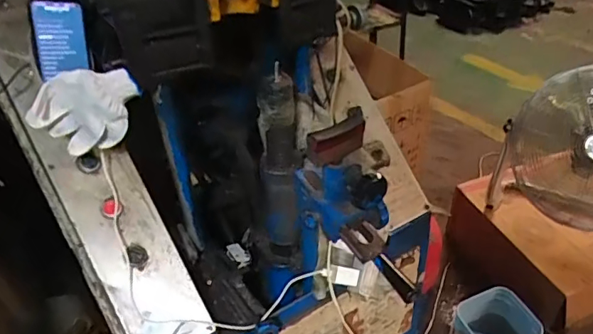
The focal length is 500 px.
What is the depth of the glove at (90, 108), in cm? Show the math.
Edges: (24, 118), (128, 118)
Real span ≈ 14.8 cm
Apparent span = 128 - 24 = 104 px
Distance from the camera = focal length * real span / apparent span = 500 * 14.8 / 104 = 71.2 cm
